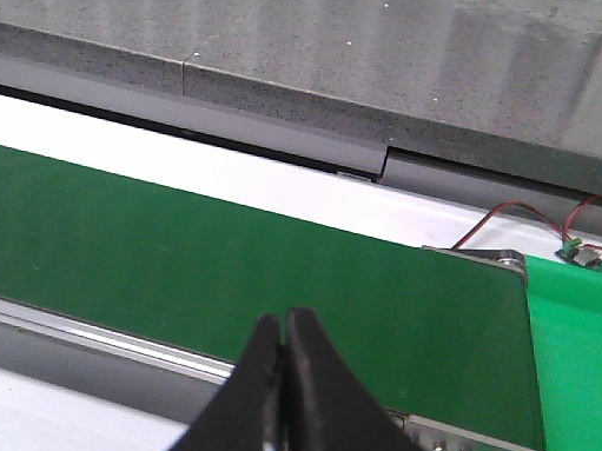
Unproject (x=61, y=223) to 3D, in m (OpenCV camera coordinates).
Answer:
(-0.172, -0.002, 0.413)

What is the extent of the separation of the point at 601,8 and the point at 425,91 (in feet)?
1.858

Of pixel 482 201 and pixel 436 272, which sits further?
pixel 482 201

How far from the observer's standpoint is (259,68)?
1.984 ft

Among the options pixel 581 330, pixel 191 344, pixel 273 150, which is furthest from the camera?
pixel 273 150

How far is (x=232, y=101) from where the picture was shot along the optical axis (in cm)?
60.1

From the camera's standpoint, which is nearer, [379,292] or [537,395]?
[537,395]

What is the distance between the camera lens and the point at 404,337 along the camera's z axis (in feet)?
1.222

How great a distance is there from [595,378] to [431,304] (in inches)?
6.18

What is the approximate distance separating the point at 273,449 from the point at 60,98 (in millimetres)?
669

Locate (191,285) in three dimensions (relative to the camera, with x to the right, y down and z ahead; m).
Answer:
(-0.072, 0.040, 0.383)

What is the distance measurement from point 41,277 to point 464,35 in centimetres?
63.0

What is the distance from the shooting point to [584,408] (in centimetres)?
43.1

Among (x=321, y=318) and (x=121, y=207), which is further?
(x=121, y=207)

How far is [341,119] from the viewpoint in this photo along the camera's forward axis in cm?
58.4

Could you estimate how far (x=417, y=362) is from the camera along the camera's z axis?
1.176 ft

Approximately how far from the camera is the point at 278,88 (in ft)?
1.903

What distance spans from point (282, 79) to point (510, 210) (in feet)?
0.898

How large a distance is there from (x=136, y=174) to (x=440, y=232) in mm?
312

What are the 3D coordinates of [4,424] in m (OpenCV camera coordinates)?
(-0.185, 0.124, 0.365)

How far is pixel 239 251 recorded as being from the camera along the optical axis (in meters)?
0.415

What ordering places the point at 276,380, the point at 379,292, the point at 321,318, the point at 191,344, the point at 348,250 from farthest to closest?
the point at 348,250, the point at 379,292, the point at 321,318, the point at 191,344, the point at 276,380

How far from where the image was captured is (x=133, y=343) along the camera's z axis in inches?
13.71
